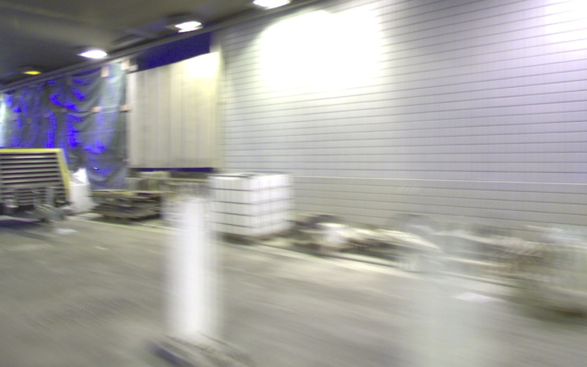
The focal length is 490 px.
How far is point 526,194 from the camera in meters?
6.21

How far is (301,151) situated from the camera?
29.8ft

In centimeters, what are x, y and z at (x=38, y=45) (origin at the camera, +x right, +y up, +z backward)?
(-676, 357, -1310)

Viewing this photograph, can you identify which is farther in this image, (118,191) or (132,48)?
(132,48)

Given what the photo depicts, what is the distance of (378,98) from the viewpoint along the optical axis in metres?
7.82

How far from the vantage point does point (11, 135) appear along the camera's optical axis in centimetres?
1901

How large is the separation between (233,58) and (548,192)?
6.85 meters

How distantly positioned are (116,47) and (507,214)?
37.0ft

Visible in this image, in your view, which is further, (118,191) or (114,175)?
(114,175)

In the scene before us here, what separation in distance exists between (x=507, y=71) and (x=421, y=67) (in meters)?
1.34

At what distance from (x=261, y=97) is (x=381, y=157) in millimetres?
3139

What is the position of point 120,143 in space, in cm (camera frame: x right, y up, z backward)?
(-476, 108, -1366)

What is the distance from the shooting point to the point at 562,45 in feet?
19.3

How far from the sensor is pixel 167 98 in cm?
1207

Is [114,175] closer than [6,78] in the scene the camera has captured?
Yes

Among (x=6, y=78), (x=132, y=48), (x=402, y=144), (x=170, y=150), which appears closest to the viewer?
(x=402, y=144)

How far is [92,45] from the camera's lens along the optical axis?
13.1 metres

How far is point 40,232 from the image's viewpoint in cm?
1017

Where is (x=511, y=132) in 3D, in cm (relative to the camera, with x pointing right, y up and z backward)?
(294, 67, -637)

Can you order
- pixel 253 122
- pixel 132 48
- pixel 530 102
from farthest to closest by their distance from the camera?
pixel 132 48, pixel 253 122, pixel 530 102

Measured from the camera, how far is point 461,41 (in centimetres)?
680

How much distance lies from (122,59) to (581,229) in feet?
39.2

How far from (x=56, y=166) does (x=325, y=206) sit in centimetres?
628
